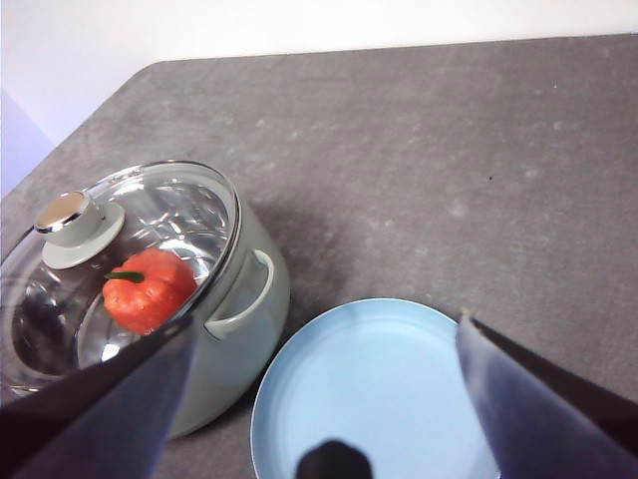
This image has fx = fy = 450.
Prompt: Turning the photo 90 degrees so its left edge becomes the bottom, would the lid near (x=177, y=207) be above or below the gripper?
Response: below

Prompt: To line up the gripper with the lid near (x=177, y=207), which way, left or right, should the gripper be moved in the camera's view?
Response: left

